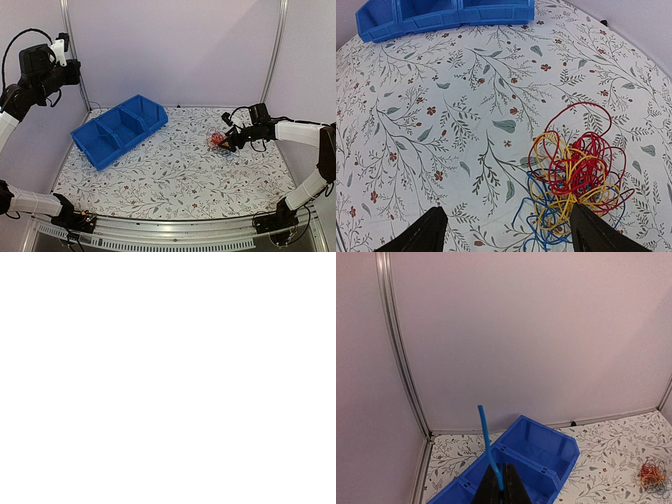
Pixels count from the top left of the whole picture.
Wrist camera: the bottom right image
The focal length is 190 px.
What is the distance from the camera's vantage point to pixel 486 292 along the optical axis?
1.546 ft

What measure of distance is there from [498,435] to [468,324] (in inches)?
16.80

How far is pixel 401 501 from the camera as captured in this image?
431 mm

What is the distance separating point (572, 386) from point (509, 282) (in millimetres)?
426

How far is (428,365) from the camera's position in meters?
0.574

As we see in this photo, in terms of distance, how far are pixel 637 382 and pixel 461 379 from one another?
0.738 m

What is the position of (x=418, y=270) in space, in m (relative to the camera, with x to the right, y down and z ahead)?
(-0.233, -0.295, 0.418)

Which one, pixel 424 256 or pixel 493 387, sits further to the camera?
pixel 493 387

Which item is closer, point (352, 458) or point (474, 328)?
point (352, 458)

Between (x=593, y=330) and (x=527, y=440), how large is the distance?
1.492 ft

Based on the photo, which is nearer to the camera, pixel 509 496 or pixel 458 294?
pixel 509 496

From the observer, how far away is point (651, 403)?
0.770 metres

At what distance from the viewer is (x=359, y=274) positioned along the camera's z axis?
30.2 centimetres

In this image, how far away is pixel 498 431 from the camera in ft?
2.369

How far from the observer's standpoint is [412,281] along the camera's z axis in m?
0.432

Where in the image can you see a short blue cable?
[486,439]

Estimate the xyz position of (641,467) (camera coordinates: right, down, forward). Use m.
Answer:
(0.511, 0.334, 0.510)

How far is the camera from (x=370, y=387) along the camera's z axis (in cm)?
38.6
